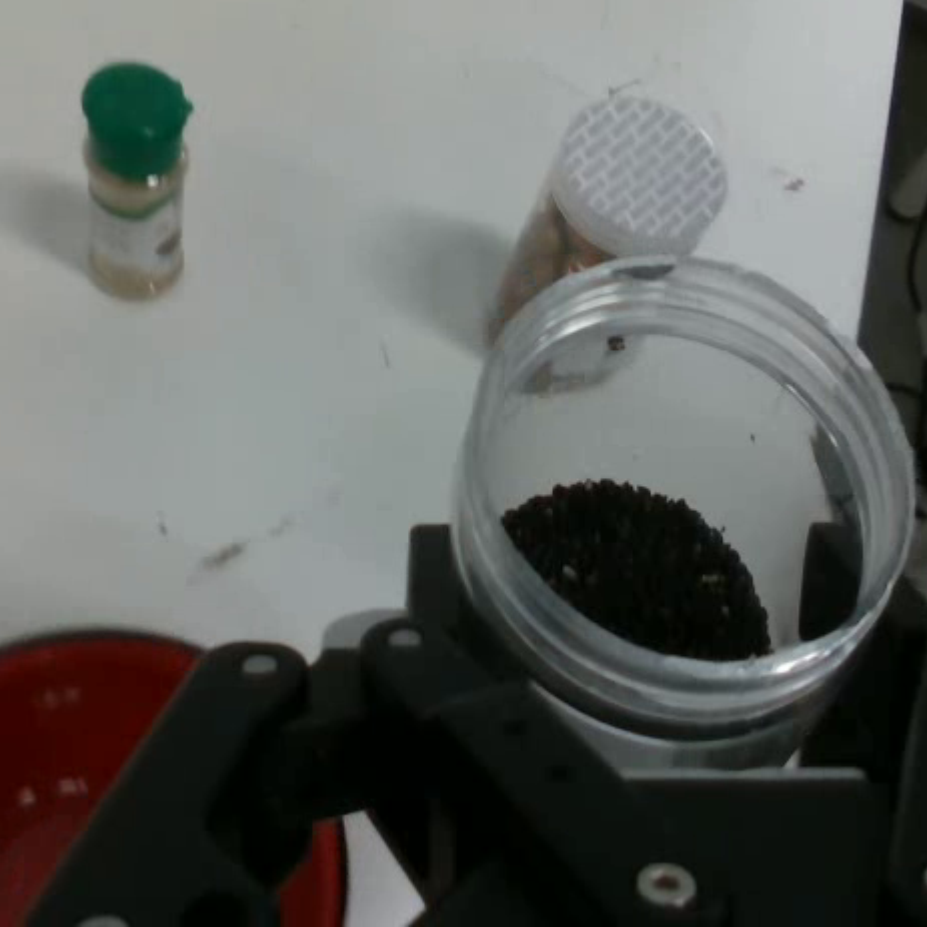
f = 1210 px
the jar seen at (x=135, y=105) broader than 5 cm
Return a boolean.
false
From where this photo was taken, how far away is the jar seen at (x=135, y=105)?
42.7 cm from the camera.
